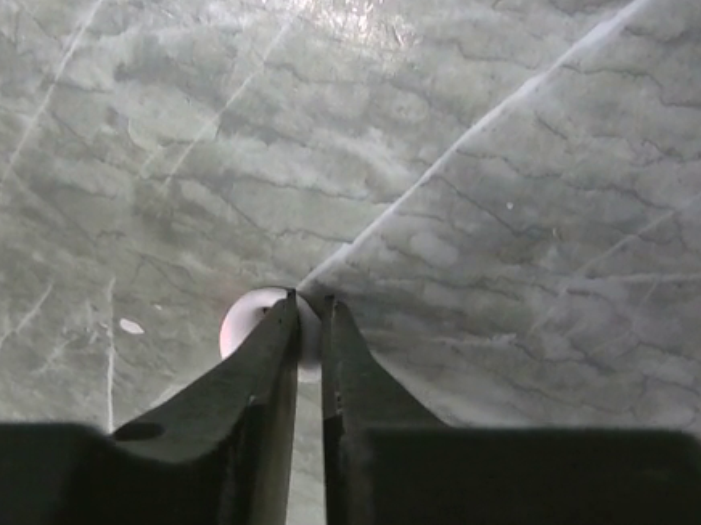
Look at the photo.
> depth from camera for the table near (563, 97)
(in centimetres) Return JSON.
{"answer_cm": 10.9}
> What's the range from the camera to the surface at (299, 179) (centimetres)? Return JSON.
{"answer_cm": 13.7}
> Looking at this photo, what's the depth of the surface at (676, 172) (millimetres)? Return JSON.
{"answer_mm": 109}
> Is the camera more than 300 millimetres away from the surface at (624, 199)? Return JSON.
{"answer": false}
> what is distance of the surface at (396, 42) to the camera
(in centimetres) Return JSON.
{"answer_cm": 11.4}
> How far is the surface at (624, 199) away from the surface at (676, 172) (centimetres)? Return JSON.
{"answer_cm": 1.0}
